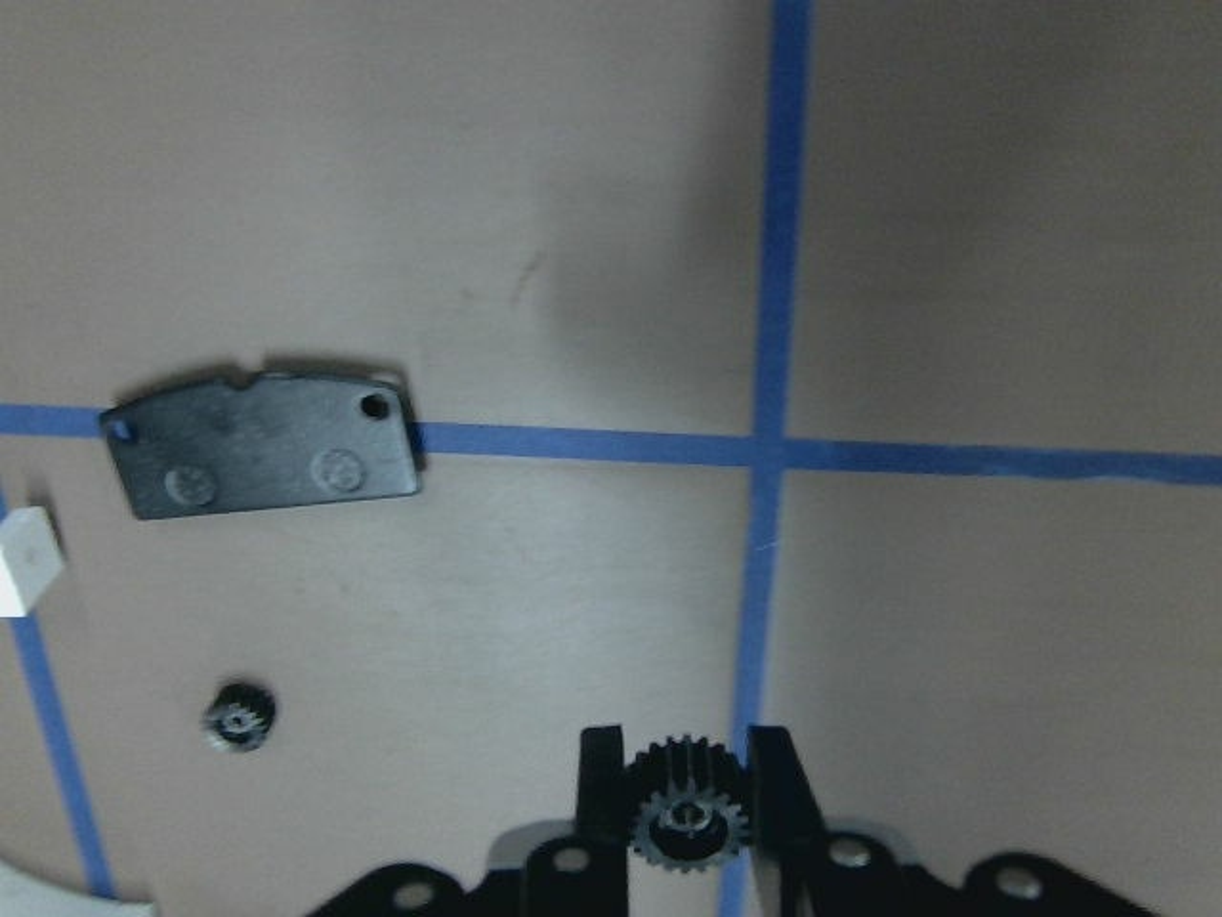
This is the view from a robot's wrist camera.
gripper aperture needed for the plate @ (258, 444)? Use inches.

1.5 in

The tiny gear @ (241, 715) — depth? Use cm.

29.6 cm

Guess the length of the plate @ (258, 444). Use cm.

8.8 cm

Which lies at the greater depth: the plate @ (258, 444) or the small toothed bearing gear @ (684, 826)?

the plate

